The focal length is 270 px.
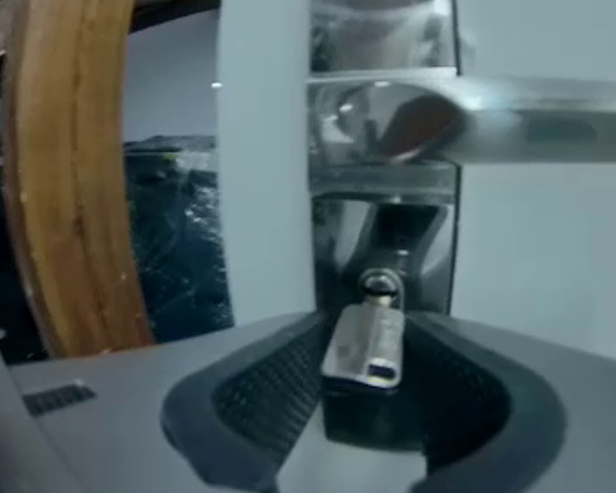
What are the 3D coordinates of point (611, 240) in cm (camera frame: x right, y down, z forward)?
(13.0, 0.7, 7.8)

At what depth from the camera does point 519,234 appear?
0.095 meters

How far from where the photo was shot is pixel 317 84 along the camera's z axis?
100 mm

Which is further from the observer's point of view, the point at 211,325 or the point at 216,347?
the point at 211,325

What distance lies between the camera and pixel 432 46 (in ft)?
0.253

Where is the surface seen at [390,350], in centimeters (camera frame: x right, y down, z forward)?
(3.0, 4.1, 10.2)

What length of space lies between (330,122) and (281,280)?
0.080 m

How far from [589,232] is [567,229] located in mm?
12

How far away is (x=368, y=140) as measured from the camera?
0.352 feet

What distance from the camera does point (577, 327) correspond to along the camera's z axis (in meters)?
0.100

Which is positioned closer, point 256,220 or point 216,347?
point 216,347

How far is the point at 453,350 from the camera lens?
0.252 ft

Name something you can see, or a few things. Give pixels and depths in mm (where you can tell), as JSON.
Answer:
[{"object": "lever handle", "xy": [562, 131]}, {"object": "small silver key", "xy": [366, 341], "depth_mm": 106}, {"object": "round keyhole", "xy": [381, 290], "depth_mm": 122}]

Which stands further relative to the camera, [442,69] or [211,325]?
[211,325]

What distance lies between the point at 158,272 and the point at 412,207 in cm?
96.4

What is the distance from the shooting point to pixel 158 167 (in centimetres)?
74.0

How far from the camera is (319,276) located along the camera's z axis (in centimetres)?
13.3

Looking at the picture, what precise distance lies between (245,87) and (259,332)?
0.105m
